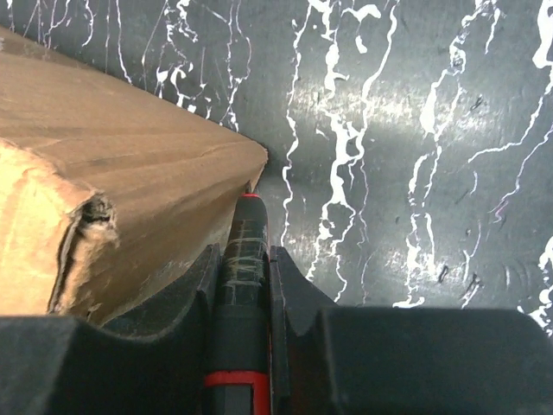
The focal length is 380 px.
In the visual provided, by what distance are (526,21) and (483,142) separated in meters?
0.075

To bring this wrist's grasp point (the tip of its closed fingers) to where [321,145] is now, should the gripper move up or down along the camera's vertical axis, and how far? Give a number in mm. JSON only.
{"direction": "up", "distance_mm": 63}

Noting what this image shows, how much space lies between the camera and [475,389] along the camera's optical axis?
3.0 centimetres

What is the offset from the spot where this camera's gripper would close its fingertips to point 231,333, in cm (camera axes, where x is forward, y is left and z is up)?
(-4.5, 0.1, -1.6)

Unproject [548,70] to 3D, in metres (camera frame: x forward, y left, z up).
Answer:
(0.235, -0.168, 0.085)

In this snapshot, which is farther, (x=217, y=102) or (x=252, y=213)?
(x=217, y=102)

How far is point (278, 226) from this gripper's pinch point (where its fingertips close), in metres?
0.140

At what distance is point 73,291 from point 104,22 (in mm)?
277

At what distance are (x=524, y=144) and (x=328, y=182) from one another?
12.8 cm

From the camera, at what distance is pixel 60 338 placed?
3.5 centimetres

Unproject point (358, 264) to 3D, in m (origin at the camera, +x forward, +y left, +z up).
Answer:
(0.281, -0.061, -0.043)

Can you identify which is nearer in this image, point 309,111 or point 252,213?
point 252,213

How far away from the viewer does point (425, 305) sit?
277 mm

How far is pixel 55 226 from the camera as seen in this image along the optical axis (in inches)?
2.87

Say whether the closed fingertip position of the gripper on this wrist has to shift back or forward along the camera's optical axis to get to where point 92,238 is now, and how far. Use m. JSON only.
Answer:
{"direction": "back", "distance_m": 0.073}

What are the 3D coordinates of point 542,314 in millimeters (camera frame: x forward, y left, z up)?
(262, -184, -74)

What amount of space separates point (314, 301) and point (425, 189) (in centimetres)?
19.8

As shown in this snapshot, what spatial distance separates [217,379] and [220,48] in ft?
0.783

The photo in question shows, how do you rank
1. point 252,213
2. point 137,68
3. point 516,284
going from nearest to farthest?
point 252,213 < point 516,284 < point 137,68

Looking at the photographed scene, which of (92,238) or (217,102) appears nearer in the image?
(92,238)

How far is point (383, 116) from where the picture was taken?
258 millimetres

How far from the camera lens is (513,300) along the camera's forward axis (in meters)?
0.264

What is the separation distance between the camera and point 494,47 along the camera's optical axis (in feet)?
0.781

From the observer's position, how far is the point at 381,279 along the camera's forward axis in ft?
0.918

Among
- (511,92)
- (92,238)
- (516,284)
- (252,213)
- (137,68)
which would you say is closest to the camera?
(92,238)

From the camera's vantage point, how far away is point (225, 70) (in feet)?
0.896
